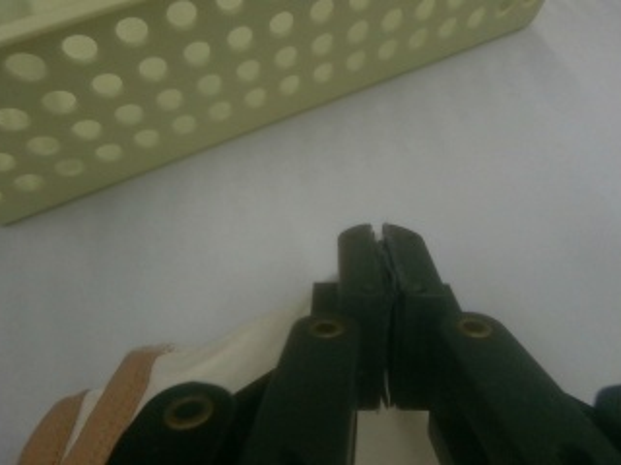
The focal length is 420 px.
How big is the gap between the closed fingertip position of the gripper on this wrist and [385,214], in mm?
66

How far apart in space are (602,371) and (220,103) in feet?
0.572

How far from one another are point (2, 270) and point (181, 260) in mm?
71

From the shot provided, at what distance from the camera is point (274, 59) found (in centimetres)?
15.7

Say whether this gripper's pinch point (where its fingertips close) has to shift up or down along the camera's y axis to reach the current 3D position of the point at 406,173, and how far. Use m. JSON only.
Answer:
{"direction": "up", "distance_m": 0.032}

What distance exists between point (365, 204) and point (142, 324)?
9.9 cm

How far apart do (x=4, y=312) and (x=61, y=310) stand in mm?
21

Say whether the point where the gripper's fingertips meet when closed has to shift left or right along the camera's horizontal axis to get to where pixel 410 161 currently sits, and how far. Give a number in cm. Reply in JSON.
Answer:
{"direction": "right", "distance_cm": 2.7}

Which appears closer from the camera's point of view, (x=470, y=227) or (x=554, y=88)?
(x=470, y=227)

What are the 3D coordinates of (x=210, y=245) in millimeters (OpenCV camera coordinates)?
(-40, 5, 174)

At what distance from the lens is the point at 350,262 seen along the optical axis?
0.088 metres

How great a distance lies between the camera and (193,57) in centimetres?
14.1

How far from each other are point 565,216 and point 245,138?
0.465 feet

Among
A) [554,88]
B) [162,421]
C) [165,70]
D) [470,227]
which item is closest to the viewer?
[162,421]

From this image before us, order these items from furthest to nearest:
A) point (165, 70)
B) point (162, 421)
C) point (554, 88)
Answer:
1. point (554, 88)
2. point (165, 70)
3. point (162, 421)

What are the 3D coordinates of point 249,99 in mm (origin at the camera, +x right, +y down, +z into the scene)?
(-24, -53, 171)

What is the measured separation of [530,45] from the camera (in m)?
0.202

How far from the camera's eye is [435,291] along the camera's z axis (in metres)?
0.077

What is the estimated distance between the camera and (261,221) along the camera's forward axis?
0.578 feet

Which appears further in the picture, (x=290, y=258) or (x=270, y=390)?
(x=290, y=258)

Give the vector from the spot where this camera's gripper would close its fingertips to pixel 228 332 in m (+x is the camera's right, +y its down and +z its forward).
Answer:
(-0.047, 0.031, 0.048)

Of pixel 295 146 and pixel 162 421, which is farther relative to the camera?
pixel 295 146

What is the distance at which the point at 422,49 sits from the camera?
187mm

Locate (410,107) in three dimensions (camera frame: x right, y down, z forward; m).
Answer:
(0.046, -0.058, 0.192)

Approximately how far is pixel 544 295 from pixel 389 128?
0.096 meters

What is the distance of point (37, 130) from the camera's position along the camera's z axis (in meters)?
0.143

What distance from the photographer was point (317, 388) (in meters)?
0.058
